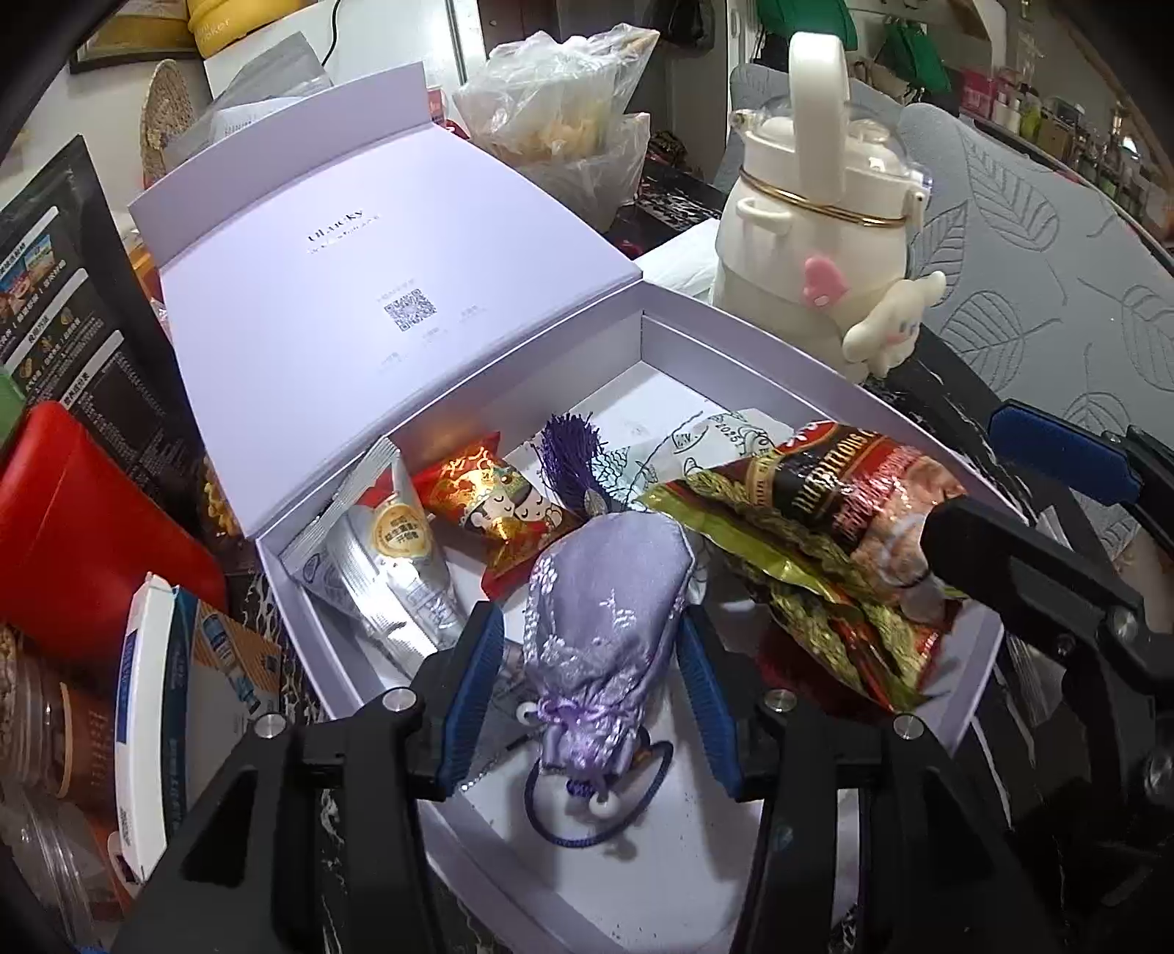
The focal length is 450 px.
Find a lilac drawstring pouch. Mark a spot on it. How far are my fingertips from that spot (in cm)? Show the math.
Where the fingertips would meet: at (584, 613), depth ~ 13.1 cm
Lilac drawstring pouch: at (605, 601), depth ~ 11.8 cm
Ahead = object depth - fingertip depth = 11.8 - 13.1 = -1.3 cm
Right of the fingertips ~ 0.6 cm
Down from the fingertips ~ -0.7 cm
Total distance = sqrt(ahead**2 + right**2 + down**2) = sqrt((-1.3)**2 + 0.6**2 + (-0.7)**2) = 1.6 cm
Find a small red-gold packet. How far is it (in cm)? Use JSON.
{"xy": [478, 492], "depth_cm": 17.1}
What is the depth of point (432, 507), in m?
0.17
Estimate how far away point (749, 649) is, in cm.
15.8
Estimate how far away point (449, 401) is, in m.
0.18
